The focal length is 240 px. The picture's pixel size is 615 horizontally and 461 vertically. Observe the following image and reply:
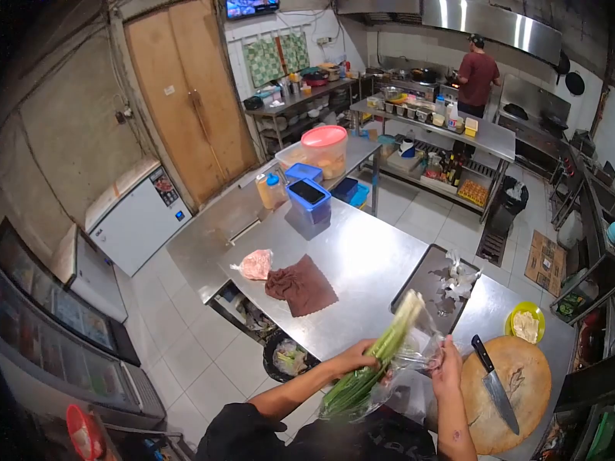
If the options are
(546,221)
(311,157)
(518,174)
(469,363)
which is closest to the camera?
(469,363)

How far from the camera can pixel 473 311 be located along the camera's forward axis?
0.605 metres

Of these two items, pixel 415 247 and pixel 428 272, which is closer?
pixel 428 272

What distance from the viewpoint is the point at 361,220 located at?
0.995 meters

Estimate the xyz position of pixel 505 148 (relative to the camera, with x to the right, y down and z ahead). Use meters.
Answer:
(1.403, -0.609, 1.179)

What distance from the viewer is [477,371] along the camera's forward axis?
425 millimetres

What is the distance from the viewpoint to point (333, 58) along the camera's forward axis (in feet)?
7.485

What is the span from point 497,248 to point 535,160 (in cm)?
141.7

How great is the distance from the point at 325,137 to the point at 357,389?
1.115 meters

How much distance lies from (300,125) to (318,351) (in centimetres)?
241.5

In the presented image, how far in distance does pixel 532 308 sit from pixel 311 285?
82.9 centimetres

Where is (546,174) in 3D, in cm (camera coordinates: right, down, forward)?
(265.8, -66.5, 156.9)

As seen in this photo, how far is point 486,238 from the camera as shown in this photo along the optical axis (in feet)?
5.069

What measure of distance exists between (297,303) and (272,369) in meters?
0.654

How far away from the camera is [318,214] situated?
38.27 inches

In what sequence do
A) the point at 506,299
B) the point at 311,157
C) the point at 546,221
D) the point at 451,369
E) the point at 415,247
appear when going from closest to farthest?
the point at 451,369
the point at 506,299
the point at 415,247
the point at 311,157
the point at 546,221

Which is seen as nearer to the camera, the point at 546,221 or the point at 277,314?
the point at 277,314

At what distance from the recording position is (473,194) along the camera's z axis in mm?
1632

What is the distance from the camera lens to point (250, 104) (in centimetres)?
202.8

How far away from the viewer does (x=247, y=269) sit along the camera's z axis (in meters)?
0.875

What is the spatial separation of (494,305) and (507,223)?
1.328m

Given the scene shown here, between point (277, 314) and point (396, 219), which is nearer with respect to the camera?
point (277, 314)

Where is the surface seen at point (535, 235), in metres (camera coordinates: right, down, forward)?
(2.007, 0.045, 1.365)
